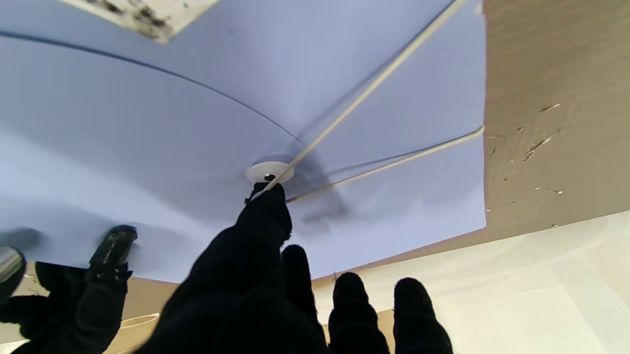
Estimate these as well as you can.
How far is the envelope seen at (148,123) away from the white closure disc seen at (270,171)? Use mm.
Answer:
54
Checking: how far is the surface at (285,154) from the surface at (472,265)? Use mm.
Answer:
384
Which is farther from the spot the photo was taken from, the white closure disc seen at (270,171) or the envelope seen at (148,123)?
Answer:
white closure disc
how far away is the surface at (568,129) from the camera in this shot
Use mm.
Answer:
165
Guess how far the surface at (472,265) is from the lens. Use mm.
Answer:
382
